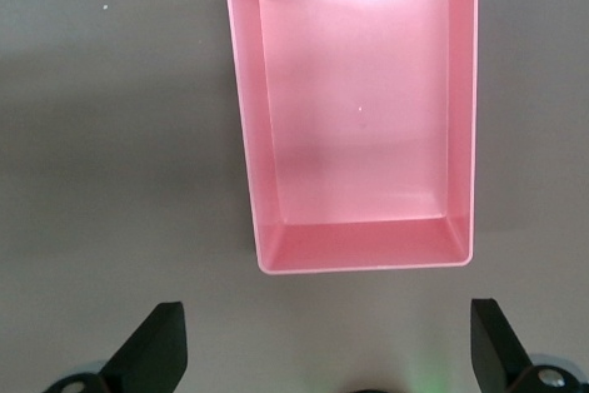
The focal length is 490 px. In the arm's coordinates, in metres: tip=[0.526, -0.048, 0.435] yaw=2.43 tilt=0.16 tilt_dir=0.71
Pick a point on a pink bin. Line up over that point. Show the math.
Pink bin: at (355, 61)
Going straight down, the gripper lands at: (355, 84)
Gap right in the picture: about 0.000 m
Gap up in the picture: about 0.028 m
Picture right, in the arm's axes = (cos(yaw), sin(yaw)) = (cos(2.43), sin(2.43)) = (-0.757, 0.653)
Picture up, in the arm's axes = (-sin(yaw), cos(yaw)) = (-0.653, -0.757)
Move = gap right * picture right + gap up * picture up = 0.000 * (-0.757, 0.653) + 0.028 * (-0.653, -0.757) = (-0.018, -0.021) m
Goal = tip + move = (0.526, -0.048) + (-0.018, -0.021) = (0.508, -0.069) m
Length of the move = sqrt((-0.018)^2 + (-0.021)^2) = 0.028 m
Already lined up (within 0.02 m)? 0.028 >= 0.02, so no
